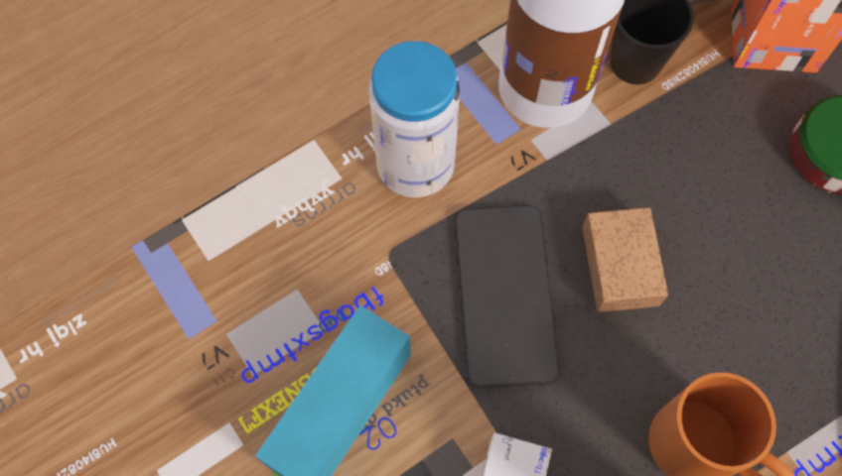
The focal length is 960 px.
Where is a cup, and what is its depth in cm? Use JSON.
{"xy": [649, 30], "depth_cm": 88.8}
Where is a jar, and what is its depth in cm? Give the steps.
Pixel: (414, 117)
Endpoints: (372, 119), (457, 119)
Size in the image = 457 − 372 = 85 px
True size ≈ 6.5 cm
Depth = focal length × true size ÷ size in the image = 960 × 6.5 ÷ 85 = 73.4 cm
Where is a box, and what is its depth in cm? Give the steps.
Pixel: (624, 260)
Endpoints: (616, 210), (633, 307)
Size in the image = √((633 − 616)² + (307 − 210)²) = 98 px
True size ≈ 8.3 cm
Depth = focal length × true size ÷ size in the image = 960 × 8.3 ÷ 98 = 81.3 cm
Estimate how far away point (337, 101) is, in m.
1.62
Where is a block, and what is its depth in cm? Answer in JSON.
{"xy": [338, 398], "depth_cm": 72.4}
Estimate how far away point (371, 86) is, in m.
0.74
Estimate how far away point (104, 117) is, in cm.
161.5
